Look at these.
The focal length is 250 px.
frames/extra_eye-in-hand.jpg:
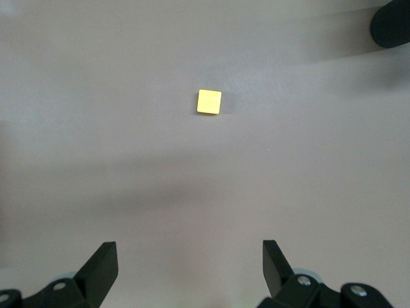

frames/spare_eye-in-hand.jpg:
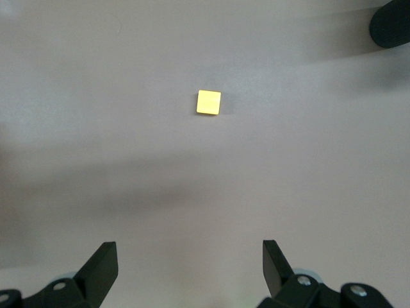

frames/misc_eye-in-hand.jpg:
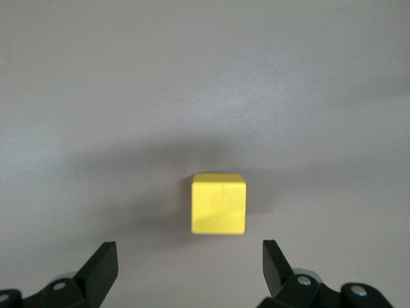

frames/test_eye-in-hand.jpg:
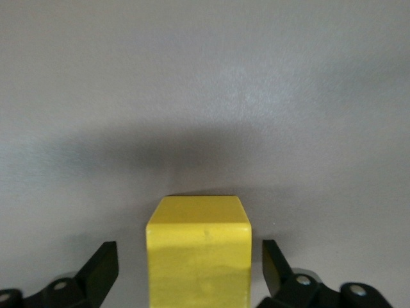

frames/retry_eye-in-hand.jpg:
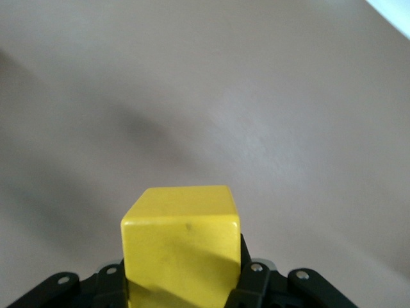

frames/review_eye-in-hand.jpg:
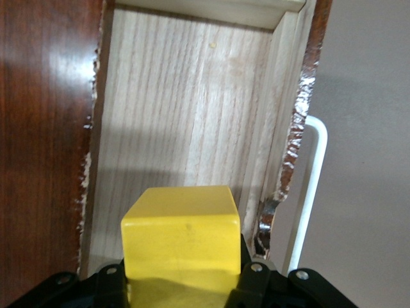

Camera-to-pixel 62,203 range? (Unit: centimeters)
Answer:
Measured from the camera, pixel 62,203 is 14.8 centimetres away.
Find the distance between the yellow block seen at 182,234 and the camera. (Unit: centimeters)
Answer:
Measured from the camera, the yellow block seen at 182,234 is 11.1 centimetres away.
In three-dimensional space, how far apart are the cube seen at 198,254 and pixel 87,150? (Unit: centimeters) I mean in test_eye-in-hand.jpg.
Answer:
distance from the cube seen at 198,254 to pixel 87,150 is roughly 9.5 centimetres
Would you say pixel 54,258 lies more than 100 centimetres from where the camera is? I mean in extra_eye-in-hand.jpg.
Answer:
Nope
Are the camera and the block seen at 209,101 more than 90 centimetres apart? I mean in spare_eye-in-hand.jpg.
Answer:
Nope
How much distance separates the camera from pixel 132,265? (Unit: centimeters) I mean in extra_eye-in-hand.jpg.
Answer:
The range from the camera to pixel 132,265 is 66.9 centimetres.
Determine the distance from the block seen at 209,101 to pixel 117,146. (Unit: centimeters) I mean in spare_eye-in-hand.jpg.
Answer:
The distance from the block seen at 209,101 to pixel 117,146 is 25.7 centimetres.
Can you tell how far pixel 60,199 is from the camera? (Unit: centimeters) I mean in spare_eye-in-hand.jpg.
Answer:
The depth at pixel 60,199 is 64.2 centimetres.
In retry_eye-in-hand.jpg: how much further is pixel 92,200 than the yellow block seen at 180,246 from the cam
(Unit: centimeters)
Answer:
The depth of pixel 92,200 exceeds that of the yellow block seen at 180,246 by 29.0 centimetres.
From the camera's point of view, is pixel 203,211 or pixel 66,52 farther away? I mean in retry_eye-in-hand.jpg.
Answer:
When pixel 66,52 and pixel 203,211 are compared by camera distance, the farther is pixel 66,52.
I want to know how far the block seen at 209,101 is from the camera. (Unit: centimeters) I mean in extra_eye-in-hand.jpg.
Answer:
The range from the camera to the block seen at 209,101 is 56.1 centimetres.
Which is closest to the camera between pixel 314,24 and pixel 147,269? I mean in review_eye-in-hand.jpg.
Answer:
Checking pixel 314,24 against pixel 147,269, the one with less depth is pixel 147,269.
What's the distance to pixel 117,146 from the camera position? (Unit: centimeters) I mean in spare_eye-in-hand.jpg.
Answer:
Relative to the camera, pixel 117,146 sits at a depth of 61.9 centimetres.
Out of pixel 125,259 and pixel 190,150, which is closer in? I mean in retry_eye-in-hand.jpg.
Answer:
Measured from the camera, the closer of pixel 125,259 and pixel 190,150 is pixel 125,259.
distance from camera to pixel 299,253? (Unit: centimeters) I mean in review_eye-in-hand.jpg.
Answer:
The photo places pixel 299,253 at a depth of 20.6 centimetres.
